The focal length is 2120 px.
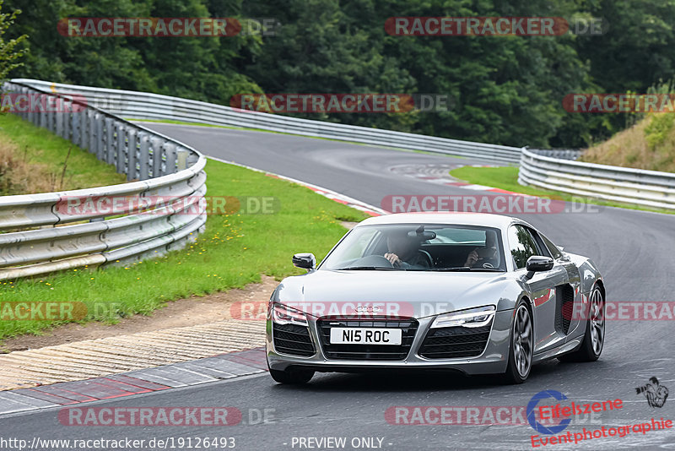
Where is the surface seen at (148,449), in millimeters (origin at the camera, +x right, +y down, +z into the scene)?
(-1067, 1268, 12008)

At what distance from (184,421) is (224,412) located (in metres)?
0.58

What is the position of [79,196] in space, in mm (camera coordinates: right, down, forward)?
(-2860, -323, 23547)

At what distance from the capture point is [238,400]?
1487cm

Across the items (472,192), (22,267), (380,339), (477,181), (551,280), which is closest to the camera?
(380,339)

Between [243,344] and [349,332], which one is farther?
[243,344]

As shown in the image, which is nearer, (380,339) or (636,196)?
(380,339)

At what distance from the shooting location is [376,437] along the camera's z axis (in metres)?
12.4

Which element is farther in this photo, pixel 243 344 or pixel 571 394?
pixel 243 344

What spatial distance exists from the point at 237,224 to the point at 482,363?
21.0 meters

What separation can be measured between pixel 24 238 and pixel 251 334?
279 cm

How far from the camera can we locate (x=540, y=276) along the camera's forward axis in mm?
17391

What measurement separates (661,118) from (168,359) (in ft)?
165

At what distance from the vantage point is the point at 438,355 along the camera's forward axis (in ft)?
48.7

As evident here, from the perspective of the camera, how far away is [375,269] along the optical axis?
16.9 meters

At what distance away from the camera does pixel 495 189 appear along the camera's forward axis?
5716cm

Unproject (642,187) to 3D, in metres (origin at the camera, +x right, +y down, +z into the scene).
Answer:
(7.89, -0.99, 54.87)

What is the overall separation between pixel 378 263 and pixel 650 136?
163 feet

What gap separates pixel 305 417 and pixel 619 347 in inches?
271

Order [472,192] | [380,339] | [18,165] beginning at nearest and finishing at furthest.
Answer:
1. [380,339]
2. [18,165]
3. [472,192]

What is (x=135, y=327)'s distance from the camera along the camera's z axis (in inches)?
820

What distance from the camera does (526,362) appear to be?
15937 mm

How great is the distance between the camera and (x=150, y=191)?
27.8 m
